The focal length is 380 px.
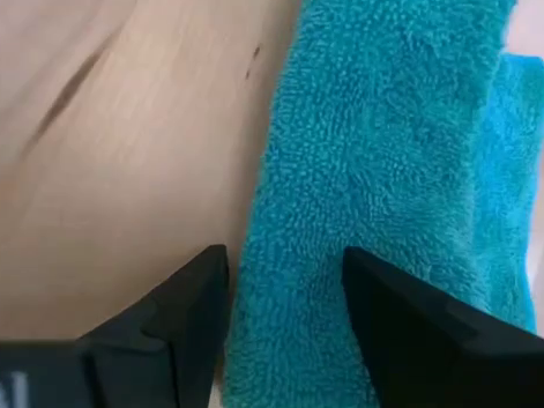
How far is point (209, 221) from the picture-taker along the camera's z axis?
0.353ft

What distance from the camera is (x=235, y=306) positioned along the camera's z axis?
10.8 centimetres

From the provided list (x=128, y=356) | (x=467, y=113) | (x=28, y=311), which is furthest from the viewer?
(x=467, y=113)

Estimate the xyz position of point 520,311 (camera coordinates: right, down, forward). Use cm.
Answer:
(11.4, 5.0, 18.1)

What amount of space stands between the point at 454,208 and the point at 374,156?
31 millimetres

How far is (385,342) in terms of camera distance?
0.266 feet

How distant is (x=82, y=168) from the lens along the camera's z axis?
0.286ft

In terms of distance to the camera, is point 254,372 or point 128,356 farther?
point 254,372

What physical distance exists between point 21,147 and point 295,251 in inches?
2.93

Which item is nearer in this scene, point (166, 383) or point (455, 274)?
point (166, 383)

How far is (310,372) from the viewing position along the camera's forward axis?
10.8 centimetres

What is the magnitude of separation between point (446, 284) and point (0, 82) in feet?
0.419

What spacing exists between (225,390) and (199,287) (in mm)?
45

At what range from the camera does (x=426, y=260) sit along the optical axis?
0.381 feet

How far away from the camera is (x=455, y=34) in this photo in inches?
4.88

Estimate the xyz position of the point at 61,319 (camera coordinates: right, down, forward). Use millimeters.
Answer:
(-51, 28, 87)

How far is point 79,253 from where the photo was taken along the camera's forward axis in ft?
0.289

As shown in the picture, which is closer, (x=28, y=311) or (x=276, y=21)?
(x=28, y=311)

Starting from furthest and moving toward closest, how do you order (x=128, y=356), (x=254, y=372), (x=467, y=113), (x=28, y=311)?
1. (x=467, y=113)
2. (x=254, y=372)
3. (x=28, y=311)
4. (x=128, y=356)

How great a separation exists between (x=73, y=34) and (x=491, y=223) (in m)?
0.173

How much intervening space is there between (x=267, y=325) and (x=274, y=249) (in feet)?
0.071

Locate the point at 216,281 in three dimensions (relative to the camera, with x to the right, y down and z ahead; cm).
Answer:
(-1.4, 1.9, 9.1)

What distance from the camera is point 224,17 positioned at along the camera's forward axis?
10.6cm
